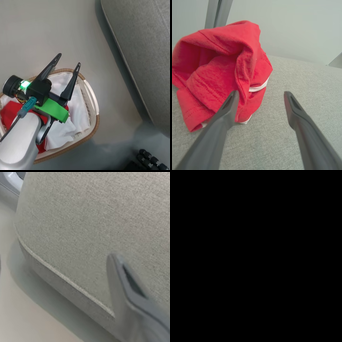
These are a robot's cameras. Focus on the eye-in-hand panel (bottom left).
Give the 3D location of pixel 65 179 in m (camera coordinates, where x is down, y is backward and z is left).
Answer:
(-0.102, -0.342, 0.025)

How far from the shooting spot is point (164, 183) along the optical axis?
0.301 m

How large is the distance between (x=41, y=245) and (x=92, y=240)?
0.316 ft

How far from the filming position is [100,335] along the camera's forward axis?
1.653 feet

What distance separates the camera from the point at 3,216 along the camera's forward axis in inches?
25.41

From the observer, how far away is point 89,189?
0.329 meters

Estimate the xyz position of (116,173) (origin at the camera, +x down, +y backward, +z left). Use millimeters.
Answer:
(-99, -314, -37)

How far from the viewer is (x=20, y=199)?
0.417m

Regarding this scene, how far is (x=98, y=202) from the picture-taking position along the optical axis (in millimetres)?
329

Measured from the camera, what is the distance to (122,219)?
32.3 cm

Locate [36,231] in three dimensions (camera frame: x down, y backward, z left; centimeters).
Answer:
(-4.0, -40.4, 7.5)

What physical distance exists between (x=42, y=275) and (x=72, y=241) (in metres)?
0.115

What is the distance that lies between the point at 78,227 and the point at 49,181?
7.6 cm

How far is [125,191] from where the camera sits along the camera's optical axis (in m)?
0.313

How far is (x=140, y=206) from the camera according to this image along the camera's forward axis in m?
0.311
